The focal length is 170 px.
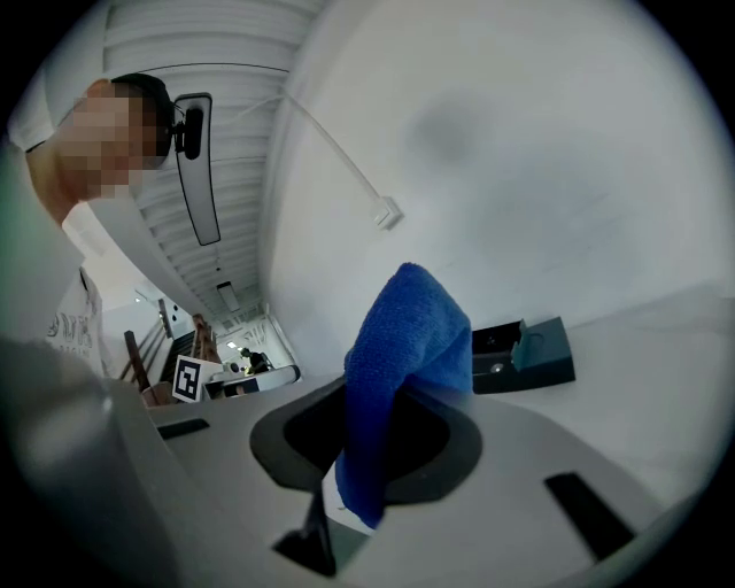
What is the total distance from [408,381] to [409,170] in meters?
0.579

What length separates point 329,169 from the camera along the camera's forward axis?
0.697m

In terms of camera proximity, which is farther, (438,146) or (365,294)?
(365,294)

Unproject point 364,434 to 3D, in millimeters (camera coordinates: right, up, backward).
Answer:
(0, -75, -75)

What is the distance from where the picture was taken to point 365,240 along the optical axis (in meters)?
0.709

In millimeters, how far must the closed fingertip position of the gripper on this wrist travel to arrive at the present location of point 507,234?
479

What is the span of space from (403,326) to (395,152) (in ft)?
1.986

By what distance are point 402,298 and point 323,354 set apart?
1.843m

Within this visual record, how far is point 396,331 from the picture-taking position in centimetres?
8.5

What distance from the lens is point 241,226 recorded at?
1720 mm

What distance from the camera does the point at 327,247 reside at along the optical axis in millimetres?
930

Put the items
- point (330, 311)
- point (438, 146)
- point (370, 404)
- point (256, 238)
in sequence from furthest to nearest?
point (256, 238) > point (330, 311) > point (438, 146) > point (370, 404)

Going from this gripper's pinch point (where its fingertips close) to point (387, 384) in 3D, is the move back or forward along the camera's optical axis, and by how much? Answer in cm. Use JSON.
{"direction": "back", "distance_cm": 2.9}

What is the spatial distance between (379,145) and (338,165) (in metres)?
0.238

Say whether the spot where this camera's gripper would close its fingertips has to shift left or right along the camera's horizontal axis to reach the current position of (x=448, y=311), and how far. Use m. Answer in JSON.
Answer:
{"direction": "right", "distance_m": 0.058}

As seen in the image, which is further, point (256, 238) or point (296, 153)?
point (256, 238)

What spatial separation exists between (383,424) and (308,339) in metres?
2.043

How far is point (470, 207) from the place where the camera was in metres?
0.388

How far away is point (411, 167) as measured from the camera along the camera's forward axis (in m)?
0.451

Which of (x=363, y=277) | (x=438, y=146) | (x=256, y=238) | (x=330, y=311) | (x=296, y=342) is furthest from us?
(x=296, y=342)

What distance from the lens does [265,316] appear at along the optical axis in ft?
13.243

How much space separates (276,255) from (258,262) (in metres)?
1.084

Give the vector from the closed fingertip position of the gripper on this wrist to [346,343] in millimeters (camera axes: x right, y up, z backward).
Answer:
(-130, -328, -1129)

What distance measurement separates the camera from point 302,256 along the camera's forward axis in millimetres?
1215

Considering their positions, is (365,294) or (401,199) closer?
(401,199)

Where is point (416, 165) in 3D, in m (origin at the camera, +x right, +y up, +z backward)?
(0.155, 0.381, -0.440)

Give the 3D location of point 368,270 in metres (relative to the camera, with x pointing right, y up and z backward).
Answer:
(0.014, 0.098, -0.768)
